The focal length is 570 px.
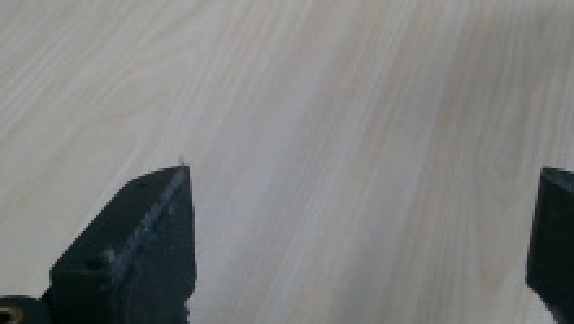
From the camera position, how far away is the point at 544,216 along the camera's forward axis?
0.095 meters

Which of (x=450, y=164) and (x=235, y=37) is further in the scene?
(x=235, y=37)

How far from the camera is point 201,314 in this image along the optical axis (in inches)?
8.12

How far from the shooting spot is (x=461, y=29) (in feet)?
0.969

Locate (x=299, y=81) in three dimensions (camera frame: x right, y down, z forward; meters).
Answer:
(0.007, -0.039, 0.277)

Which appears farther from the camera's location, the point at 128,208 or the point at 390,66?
the point at 390,66

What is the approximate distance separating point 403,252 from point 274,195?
2.30 inches

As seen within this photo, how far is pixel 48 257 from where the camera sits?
224mm

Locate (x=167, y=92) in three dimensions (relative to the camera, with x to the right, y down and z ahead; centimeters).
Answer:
(-5.7, -3.4, 27.7)

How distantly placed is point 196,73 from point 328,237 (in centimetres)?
11.4

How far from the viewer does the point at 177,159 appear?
0.251 meters

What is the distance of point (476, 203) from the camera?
228 millimetres

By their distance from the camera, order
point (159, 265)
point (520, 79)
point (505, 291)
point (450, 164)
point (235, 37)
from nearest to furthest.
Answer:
1. point (159, 265)
2. point (505, 291)
3. point (450, 164)
4. point (520, 79)
5. point (235, 37)

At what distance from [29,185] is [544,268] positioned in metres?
0.217

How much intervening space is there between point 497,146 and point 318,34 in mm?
110

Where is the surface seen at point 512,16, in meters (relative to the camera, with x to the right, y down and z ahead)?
(0.122, -0.078, 0.299)

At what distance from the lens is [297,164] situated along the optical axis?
246mm

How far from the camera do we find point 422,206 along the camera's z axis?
9.03 inches

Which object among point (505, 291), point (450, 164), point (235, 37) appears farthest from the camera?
point (235, 37)

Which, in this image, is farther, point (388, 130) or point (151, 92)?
point (151, 92)

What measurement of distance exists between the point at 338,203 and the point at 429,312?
5.7 centimetres

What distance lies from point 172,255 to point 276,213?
141 millimetres

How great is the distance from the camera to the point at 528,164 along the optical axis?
23.9 centimetres
